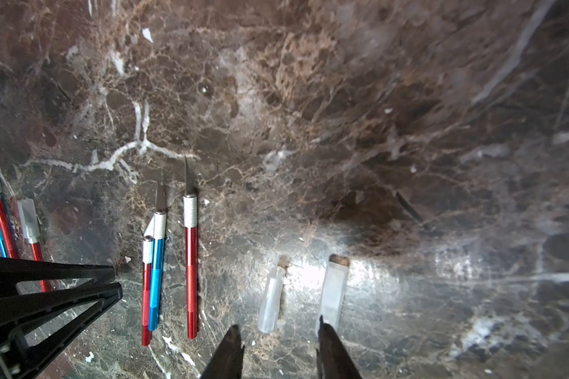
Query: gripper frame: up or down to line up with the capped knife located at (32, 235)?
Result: down
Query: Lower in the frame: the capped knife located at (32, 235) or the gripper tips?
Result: the gripper tips
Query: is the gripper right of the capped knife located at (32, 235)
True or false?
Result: true
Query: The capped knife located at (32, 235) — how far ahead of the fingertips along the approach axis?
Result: 144 mm
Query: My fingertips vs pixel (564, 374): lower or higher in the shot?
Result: higher
